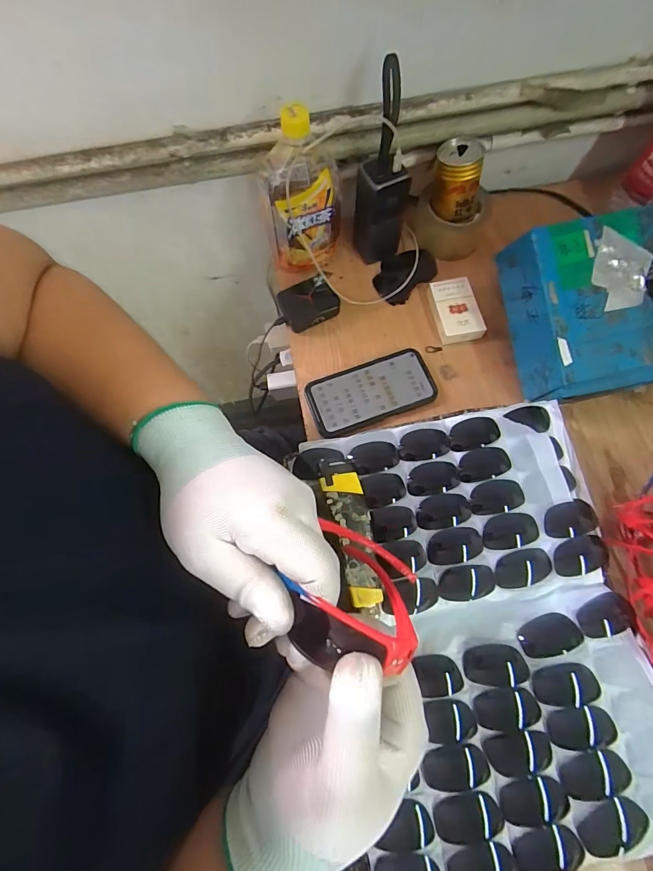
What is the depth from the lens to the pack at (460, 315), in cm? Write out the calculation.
Opposite edges: (448, 279), (466, 342)
True size across the line of sight: about 9.0 cm
Size in the image = sqrt((466 - 448)^2 + (342 - 279)^2) = 66 px
Focal length: about 390 px
Distance = focal length * true size / size in the image = 390 * 9.0 / 66 = 53.2 cm
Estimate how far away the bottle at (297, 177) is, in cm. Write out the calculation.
Opposite edges: (288, 104), (315, 266)
True size across the line of sight: about 20.7 cm
Size in the image = sqrt((315 - 288)^2 + (266 - 104)^2) = 164 px
Distance = focal length * true size / size in the image = 390 * 20.7 / 164 = 49.2 cm
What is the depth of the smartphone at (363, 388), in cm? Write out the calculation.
Opposite edges: (311, 414), (429, 372)
True size across the line of sight: about 16.5 cm
Size in the image = sqrt((429 - 311)^2 + (414 - 372)^2) = 125 px
Distance = focal length * true size / size in the image = 390 * 16.5 / 125 = 51.5 cm
